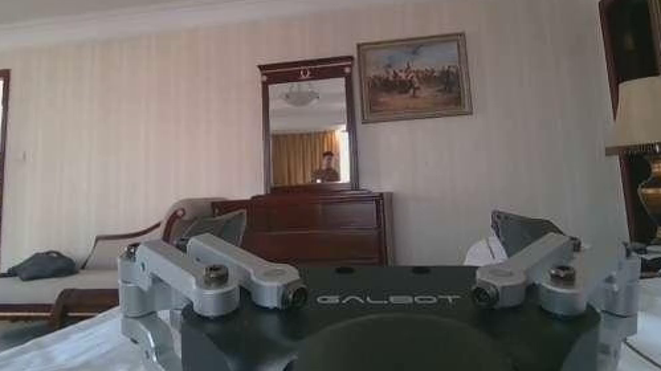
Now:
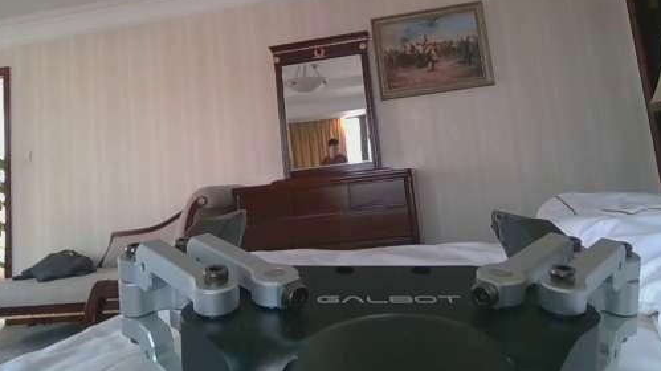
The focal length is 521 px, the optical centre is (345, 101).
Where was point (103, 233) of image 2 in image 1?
[88, 236]
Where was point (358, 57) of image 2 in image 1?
[342, 80]
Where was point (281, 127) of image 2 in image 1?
[264, 145]
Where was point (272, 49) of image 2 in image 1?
[260, 68]
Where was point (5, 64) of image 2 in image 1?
[6, 66]
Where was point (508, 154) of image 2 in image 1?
[481, 183]
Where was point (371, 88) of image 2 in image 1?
[353, 110]
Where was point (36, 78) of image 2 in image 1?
[34, 82]
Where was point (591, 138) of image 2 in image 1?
[563, 172]
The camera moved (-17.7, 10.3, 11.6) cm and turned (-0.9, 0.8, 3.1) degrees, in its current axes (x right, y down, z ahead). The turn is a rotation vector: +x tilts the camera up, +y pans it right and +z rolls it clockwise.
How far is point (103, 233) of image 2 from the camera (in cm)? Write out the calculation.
In image 1: (88, 236)
Lens distortion: small
Corrected for the turn = (88, 236) rotated by (0.9, -0.8, -3.1) degrees = (87, 242)
Parallax in x = 87 − 103 = -16 px
Pixels from centre = 87 − 345 = -258 px
Depth = (focal length × move right − pixels from centre × move ahead) ÷ parallax = (521 × (-17.7) − (-258) × 11.6) ÷ (-16) = (-9221.7 − (-2992.8)) ÷ (-16) = -6228.9 ÷ (-16) = 389.3 cm
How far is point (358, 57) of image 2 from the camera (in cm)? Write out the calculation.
In image 1: (342, 80)
Lens distortion: small
Corrected for the turn = (342, 80) rotated by (0.9, -0.8, -3.1) degrees = (333, 72)
Parallax in x = 333 − 358 = -25 px
Pixels from centre = 333 − 345 = -12 px
Depth = (focal length × move right − pixels from centre × move ahead) ÷ parallax = (521 × (-17.7) − (-12) × 11.6) ÷ (-25) = (-9221.7 − (-139.2)) ÷ (-25) = -9082.5 ÷ (-25) = 363.3 cm
